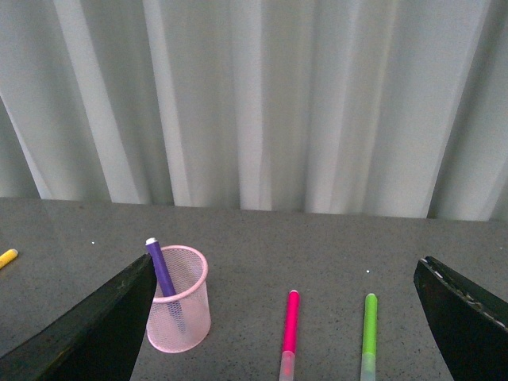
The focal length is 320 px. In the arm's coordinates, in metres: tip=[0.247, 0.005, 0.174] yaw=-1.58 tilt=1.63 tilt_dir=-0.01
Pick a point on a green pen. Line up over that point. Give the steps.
Green pen: pixel (371, 323)
Where the gripper would land: below the picture
Offset right in the picture: about 0.131 m
Offset up in the picture: about 0.203 m
Picture right, in the arm's axes = (cos(yaw), sin(yaw)) = (cos(-1.58), sin(-1.58)) = (-0.009, -1.000)
Picture up, in the arm's axes = (-sin(yaw), cos(yaw)) = (1.000, -0.009)
Move = offset right * picture right + offset up * picture up = 0.131 * (-0.009, -1.000) + 0.203 * (1.000, -0.009) = (0.202, -0.133) m
Goal = tip + move = (0.247, 0.005) + (0.202, -0.133) = (0.449, -0.128) m
Length of the move = sqrt(0.202^2 + (-0.133)^2) = 0.242 m
Lined up already (within 0.02 m)? 0.242 >= 0.02, so no
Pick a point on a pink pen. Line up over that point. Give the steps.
Pink pen: pixel (294, 298)
Where the gripper would land: below the picture
Offset right in the picture: about 0.039 m
Offset up in the picture: about 0.247 m
Picture right, in the arm's axes = (cos(yaw), sin(yaw)) = (cos(-1.58), sin(-1.58)) = (-0.009, -1.000)
Picture up, in the arm's axes = (-sin(yaw), cos(yaw)) = (1.000, -0.009)
Move = offset right * picture right + offset up * picture up = 0.039 * (-0.009, -1.000) + 0.247 * (1.000, -0.009) = (0.247, -0.041) m
Goal = tip + move = (0.247, 0.005) + (0.247, -0.041) = (0.494, -0.036) m
Length of the move = sqrt(0.247^2 + (-0.041)^2) = 0.250 m
Lined up already (within 0.02 m)? 0.250 >= 0.02, so no
